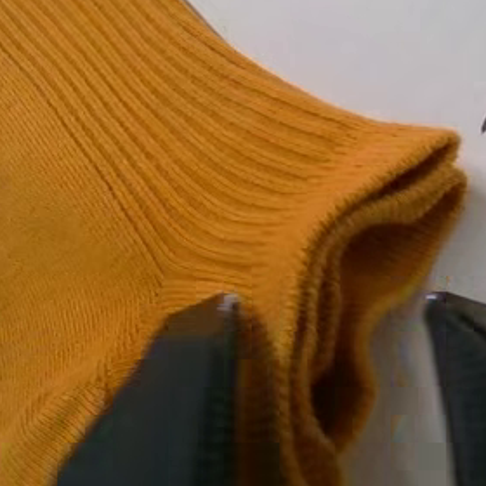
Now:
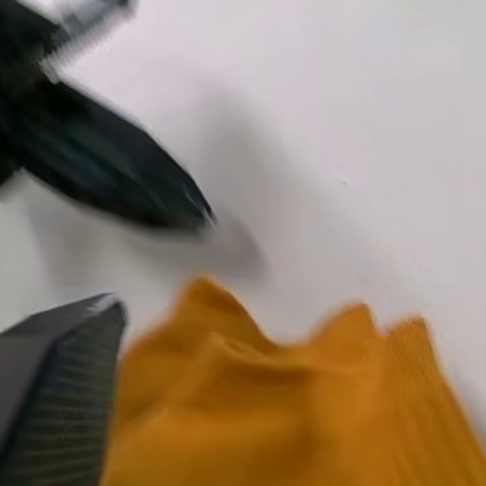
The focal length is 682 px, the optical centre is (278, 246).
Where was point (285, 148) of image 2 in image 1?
out of view
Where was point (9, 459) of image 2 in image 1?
on the gripper
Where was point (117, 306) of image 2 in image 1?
on the gripper
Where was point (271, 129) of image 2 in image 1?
out of view
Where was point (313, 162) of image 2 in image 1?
out of view
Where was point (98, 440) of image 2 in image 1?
on the gripper
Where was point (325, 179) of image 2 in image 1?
out of view
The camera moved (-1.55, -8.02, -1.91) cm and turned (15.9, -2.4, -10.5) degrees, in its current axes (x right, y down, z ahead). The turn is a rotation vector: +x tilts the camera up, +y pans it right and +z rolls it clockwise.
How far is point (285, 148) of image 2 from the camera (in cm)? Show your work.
In image 1: out of view, so can't triangulate
Estimated depth ≈ 27.1 cm
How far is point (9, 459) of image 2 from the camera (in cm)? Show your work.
In image 1: it moves with the camera, so can't triangulate
Estimated depth ≈ 6.2 cm
